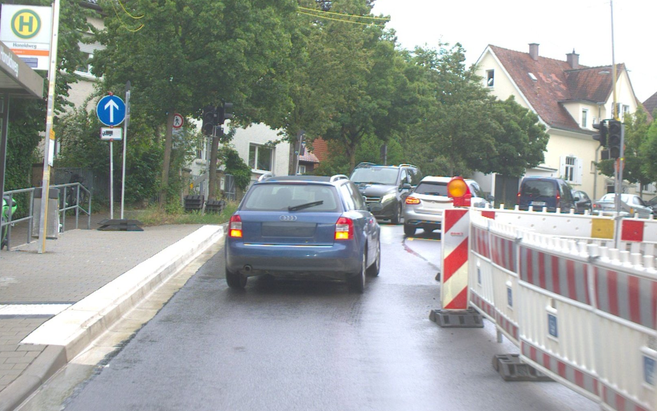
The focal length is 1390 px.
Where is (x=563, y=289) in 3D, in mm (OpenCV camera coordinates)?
(1564, 554, 9252)

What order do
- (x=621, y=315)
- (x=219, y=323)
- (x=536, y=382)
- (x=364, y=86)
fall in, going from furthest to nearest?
(x=364, y=86) > (x=219, y=323) > (x=536, y=382) > (x=621, y=315)

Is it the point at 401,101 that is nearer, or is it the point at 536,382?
the point at 536,382

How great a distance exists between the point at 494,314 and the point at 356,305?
282 cm

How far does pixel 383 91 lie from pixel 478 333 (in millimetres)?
41071

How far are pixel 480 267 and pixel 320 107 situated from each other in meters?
35.3

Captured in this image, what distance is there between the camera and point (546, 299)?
9.80m

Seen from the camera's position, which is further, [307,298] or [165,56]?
[165,56]

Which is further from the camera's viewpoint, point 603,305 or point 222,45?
point 222,45

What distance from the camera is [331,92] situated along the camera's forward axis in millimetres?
50146

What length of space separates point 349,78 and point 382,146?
17271mm

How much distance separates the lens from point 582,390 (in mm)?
8918

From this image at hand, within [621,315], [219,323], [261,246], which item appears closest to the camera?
[621,315]

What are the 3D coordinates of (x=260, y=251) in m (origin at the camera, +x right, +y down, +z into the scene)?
(-0.80, 0.53, 16.19)

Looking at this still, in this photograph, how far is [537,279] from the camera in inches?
394

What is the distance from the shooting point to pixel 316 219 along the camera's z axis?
16.1 m

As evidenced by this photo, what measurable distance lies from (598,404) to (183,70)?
2448 centimetres

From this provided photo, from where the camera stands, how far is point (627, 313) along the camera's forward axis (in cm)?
772

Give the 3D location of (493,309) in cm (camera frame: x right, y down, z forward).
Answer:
(164, 102, 1376)

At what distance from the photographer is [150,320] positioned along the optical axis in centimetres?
1385

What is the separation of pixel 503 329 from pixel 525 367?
78.5 inches

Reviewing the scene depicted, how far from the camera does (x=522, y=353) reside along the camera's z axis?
12.0 m

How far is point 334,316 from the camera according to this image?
16.1 metres
